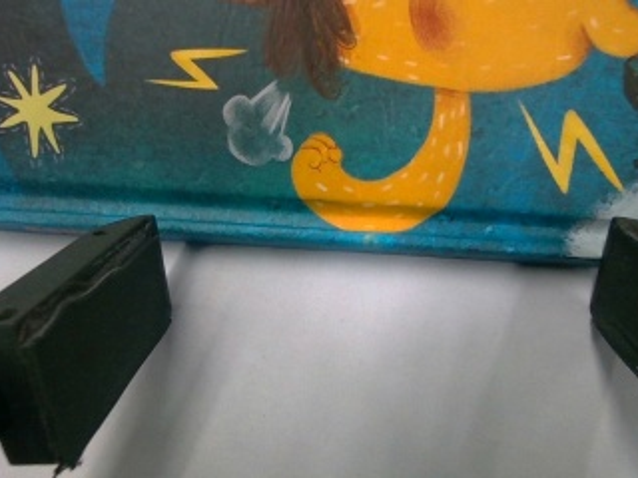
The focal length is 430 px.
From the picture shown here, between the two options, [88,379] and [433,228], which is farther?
[433,228]

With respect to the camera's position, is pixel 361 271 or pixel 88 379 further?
pixel 361 271

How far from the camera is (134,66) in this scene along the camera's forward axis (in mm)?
92

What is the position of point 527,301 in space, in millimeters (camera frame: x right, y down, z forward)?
(50, 15, 99)

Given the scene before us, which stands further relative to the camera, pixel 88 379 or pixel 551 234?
pixel 551 234

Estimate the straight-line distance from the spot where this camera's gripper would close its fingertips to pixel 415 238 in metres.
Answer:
0.02

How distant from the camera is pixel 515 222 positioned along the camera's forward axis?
8.9cm

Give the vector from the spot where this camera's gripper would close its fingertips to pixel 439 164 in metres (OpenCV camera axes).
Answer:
(0.007, -0.018, -0.022)

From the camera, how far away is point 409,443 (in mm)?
90

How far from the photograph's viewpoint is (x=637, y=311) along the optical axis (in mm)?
69

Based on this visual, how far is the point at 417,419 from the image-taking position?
0.09m

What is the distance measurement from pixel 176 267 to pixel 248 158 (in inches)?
1.13

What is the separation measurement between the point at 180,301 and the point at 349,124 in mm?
56

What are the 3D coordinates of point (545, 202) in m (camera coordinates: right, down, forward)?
(0.048, -0.008, 0.088)

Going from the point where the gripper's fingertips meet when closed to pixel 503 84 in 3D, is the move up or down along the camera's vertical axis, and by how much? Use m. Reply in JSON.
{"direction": "up", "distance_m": 0.033}

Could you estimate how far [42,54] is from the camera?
3.68 inches

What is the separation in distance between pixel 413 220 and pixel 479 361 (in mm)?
36

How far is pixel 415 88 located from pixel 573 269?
0.168 ft

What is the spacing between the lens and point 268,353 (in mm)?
99

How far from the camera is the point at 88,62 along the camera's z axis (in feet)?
0.30

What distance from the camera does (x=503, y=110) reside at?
8.6cm

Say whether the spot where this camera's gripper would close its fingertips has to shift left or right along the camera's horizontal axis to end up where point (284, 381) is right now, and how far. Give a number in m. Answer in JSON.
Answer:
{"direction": "left", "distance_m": 0.026}

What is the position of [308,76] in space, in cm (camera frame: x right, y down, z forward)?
(-0.2, -3.3, 8.8)

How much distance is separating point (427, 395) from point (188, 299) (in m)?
0.06

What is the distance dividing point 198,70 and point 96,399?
6.4cm
